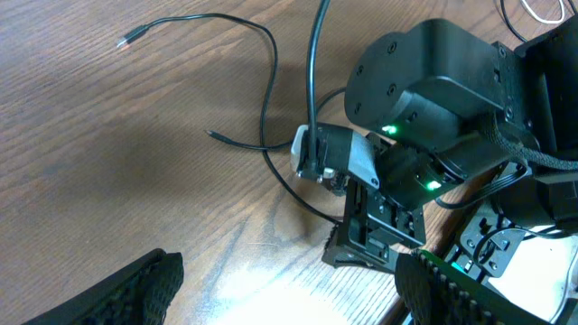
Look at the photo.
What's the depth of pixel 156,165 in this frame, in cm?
It's about 33.7 cm away.
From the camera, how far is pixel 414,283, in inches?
Close to 3.6 in.
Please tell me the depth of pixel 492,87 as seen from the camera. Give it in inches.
It's roughly 5.8 in from the lens.
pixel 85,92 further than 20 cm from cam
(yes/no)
Yes.
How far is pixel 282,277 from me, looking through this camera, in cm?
About 33.1 cm.
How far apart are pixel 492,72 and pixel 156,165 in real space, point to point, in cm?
About 32.3 cm, straight-line.
